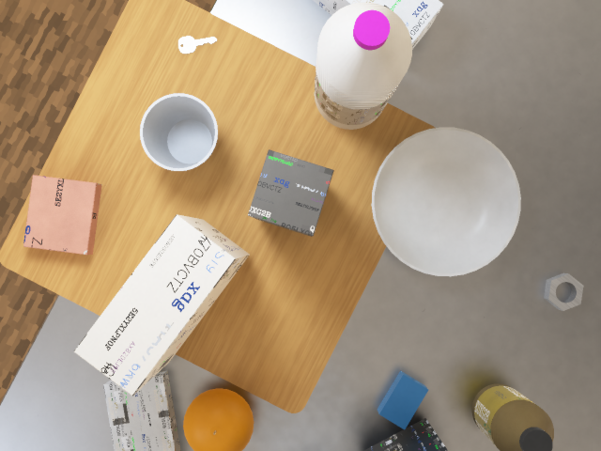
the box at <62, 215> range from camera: 97.3 centimeters
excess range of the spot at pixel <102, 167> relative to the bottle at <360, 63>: 27.2 centimeters
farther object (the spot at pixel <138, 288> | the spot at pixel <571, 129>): the spot at pixel <571, 129>
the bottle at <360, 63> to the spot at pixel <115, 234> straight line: 41.5 centimeters
